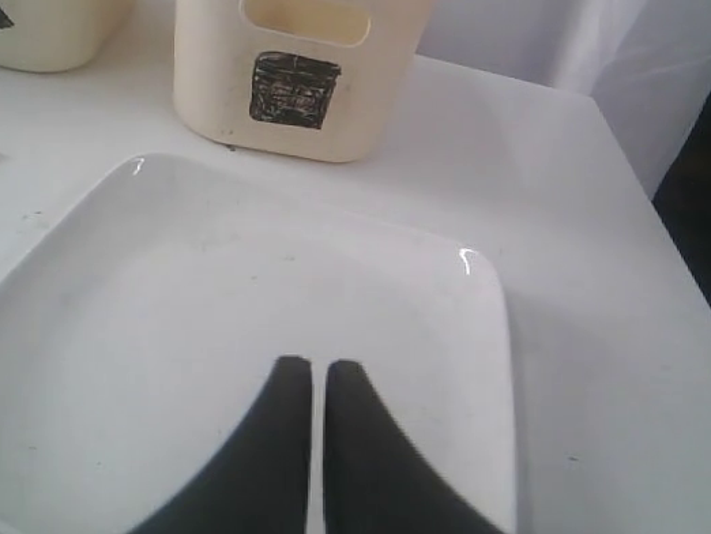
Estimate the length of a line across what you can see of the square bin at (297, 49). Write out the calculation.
Actual size ≈ 16.1 cm
Edge pixels: (175, 44), (417, 44)
Apparent size = 417 − 175 = 242 px
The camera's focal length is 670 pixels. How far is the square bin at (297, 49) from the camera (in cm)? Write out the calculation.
Distance = focal length × actual size / apparent size = 670 × 16.1 / 242 = 44.6 cm
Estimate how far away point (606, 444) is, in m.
0.340
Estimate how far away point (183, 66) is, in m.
0.459
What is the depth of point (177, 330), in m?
0.334
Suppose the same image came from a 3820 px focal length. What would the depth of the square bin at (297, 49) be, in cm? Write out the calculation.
Distance = focal length × actual size / apparent size = 3820 × 16.1 / 242 = 254.1 cm
